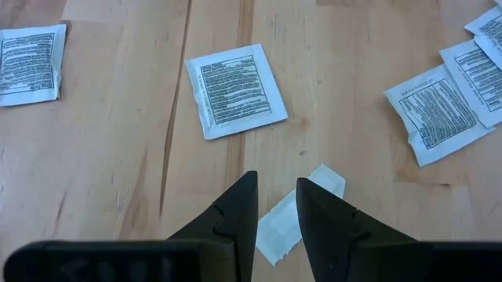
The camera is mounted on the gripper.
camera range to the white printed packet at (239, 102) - 15.6 cm
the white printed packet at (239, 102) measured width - 5.1 cm
